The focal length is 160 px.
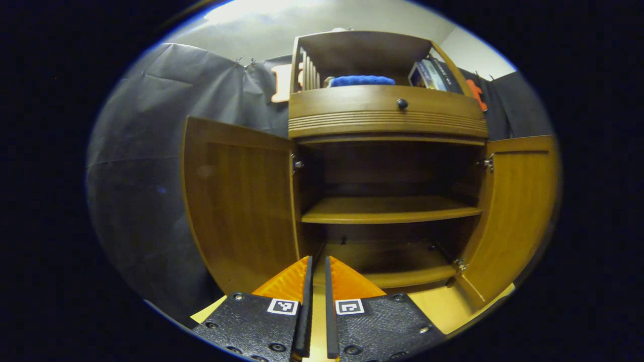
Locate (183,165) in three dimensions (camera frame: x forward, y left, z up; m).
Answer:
(0.126, 0.149, 0.022)

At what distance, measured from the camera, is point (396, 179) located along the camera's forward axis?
0.579 m

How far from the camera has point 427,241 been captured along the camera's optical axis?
0.532 metres

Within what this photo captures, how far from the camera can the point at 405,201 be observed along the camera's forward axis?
0.458 metres

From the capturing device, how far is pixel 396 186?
1.915 feet

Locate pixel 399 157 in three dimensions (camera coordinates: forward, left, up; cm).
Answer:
(56.0, -30.2, 11.5)

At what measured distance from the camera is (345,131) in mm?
308

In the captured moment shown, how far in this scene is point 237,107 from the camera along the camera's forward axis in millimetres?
639

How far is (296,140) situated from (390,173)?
40.1 centimetres

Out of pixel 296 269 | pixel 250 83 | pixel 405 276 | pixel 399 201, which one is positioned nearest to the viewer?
pixel 296 269

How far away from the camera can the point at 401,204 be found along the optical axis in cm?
42.6

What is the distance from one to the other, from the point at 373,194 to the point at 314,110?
43.6 centimetres

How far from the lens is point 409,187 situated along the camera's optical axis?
1.862ft

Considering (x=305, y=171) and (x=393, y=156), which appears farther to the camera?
(x=393, y=156)

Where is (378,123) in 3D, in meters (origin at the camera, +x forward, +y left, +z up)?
(0.290, -0.116, 0.137)

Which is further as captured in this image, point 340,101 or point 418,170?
point 418,170

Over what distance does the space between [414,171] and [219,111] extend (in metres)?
0.883

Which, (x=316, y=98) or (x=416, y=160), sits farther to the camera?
(x=416, y=160)

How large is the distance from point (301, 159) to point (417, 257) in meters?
0.539

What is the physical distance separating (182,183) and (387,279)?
50.7cm

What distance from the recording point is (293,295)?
72 millimetres

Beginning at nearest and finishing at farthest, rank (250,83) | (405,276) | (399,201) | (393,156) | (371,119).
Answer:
(371,119) < (405,276) < (399,201) < (393,156) < (250,83)

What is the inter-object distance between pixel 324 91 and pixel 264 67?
0.883 meters
